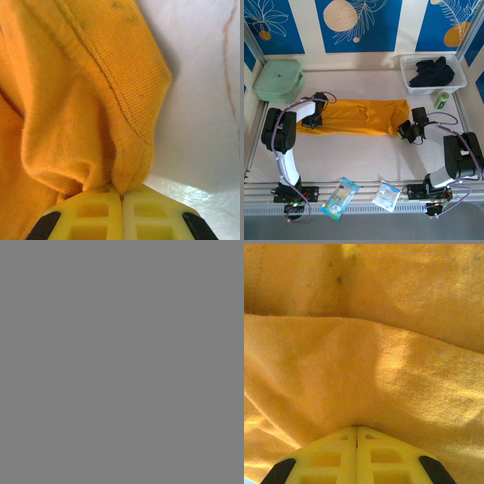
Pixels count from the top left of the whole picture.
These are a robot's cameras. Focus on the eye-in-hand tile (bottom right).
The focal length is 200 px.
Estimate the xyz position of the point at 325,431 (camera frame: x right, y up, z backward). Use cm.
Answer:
(-1.9, -3.3, -9.4)

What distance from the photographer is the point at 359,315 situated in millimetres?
75

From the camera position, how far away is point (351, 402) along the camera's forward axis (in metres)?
0.084

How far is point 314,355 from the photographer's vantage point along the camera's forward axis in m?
0.081

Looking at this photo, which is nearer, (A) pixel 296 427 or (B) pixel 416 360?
(B) pixel 416 360

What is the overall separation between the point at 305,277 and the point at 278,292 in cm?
1.7

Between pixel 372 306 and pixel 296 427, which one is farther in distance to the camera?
pixel 296 427

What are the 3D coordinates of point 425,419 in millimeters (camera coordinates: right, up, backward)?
(23, -21, -76)

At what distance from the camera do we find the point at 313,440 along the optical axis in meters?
0.095

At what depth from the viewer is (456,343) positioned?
0.222 ft

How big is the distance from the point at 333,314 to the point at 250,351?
0.040 meters

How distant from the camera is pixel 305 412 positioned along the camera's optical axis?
0.093 metres

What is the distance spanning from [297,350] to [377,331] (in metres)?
0.034

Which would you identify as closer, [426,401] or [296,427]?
[426,401]

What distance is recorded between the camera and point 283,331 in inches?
3.00

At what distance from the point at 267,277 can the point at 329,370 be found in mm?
47

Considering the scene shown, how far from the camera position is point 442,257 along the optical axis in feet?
0.204
